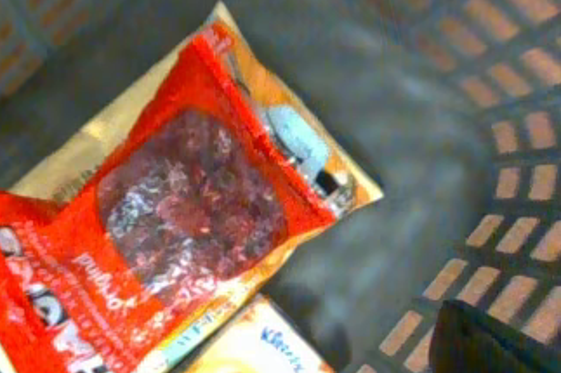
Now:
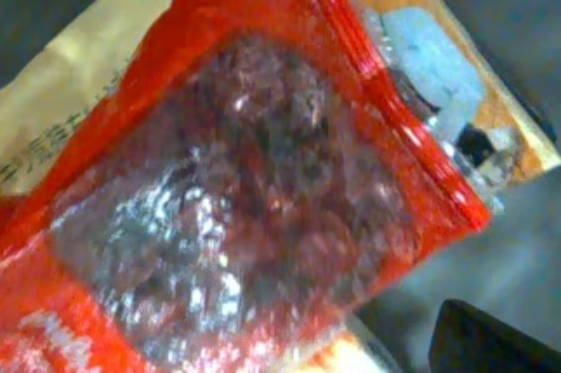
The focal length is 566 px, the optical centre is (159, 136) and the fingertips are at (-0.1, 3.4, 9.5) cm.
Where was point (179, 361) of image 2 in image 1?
[163, 288]
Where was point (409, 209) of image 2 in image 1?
[282, 206]
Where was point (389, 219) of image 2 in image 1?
[273, 212]
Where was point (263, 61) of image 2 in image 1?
[199, 122]
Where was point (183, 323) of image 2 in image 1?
[162, 265]
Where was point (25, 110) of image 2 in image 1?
[69, 163]
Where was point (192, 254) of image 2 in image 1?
[167, 223]
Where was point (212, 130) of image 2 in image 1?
[174, 155]
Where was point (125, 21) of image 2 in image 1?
[126, 115]
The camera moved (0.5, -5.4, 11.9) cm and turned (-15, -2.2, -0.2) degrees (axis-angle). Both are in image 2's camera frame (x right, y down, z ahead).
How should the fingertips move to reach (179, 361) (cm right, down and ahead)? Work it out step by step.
Match in image 1: (163, 288)
Lens distortion: small
Corrected for the turn = (163, 288) rotated by (15, 2.2, 0.2) degrees = (184, 136)
Parallax in y = 136 − 361 = -225 px
Pixels from centre = 136 − 136 = 0 px
Depth = (focal length × move down − pixels from centre × move ahead) ÷ parallax = (566 × (-5.4) − 0 × 11.9) ÷ (-225) = (-3056.4 − 0) ÷ (-225) = -3056.4 ÷ (-225) = 13.6 cm
Right of the camera = (x − centre x) × depth ÷ focal length = (179 − 159) × 13.6 ÷ 566 = 0.5 cm
Down from the camera = (y − centre y) × depth ÷ focal length = (361 − 136) × 13.6 ÷ 566 = 5.4 cm
Offset = (right, down, depth) − fingertips = (0.5, 5.4, 13.6) − (-0.1, 3.4, 9.5) = (0.6, 2.0, 4.1) cm
Between the fingers? no
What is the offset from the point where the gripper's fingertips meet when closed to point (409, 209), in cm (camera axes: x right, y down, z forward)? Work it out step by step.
Match in image 1: (282, 206)
Lens distortion: small
Corrected for the turn = (282, 206) rotated by (15, 2.2, 0.2) degrees = (305, 57)
Parallax in y = 57 − 209 = -152 px
Pixels from centre = 57 − 136 = -79 px
Depth = (focal length × move down − pixels from centre × move ahead) ÷ parallax = (566 × (-5.4) − (-79) × 11.9) ÷ (-152) = (-3056.4 − (-940.1)) ÷ (-152) = -2116.3 ÷ (-152) = 13.9 cm
Right of the camera = (x − centre x) × depth ÷ focal length = (409 − 159) × 13.9 ÷ 566 = 6.1 cm
Down from the camera = (y − centre y) × depth ÷ focal length = (209 − 136) × 13.9 ÷ 566 = 1.8 cm
Offset = (right, down, depth) − fingertips = (6.1, 1.8, 13.9) − (-0.1, 3.4, 9.5) = (6.2, -1.6, 4.4) cm
Between the fingers? no
